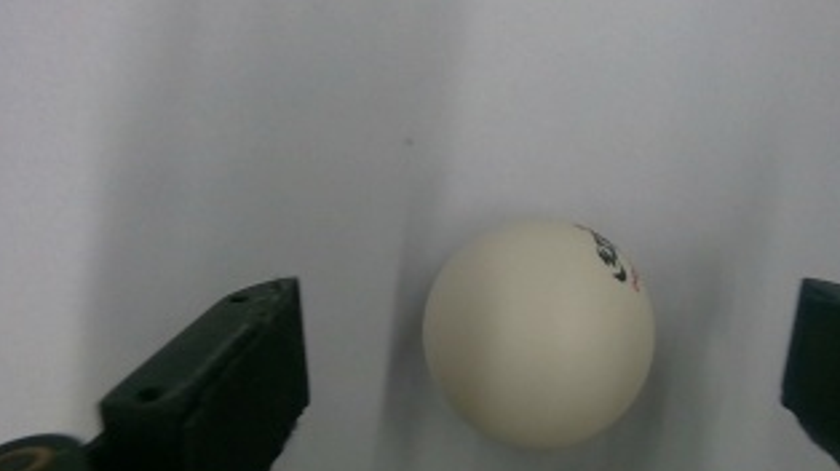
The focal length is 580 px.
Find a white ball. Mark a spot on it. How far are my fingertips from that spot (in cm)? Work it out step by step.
Where the fingertips would meet: pixel (544, 309), depth ≈ 11.4 cm
White ball: pixel (539, 338), depth ≈ 8.9 cm
Ahead = object depth - fingertip depth = 8.9 - 11.4 = -2.5 cm
Right of the fingertips ≈ -0.3 cm
Down from the fingertips ≈ 0.3 cm
Straight-line distance = sqrt(ahead^2 + right^2 + down^2) = sqrt((-2.5)^2 + (-0.3)^2 + 0.3^2) = 2.5 cm
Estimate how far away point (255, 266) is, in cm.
12.9
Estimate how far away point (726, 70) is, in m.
0.120
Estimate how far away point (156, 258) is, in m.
0.130
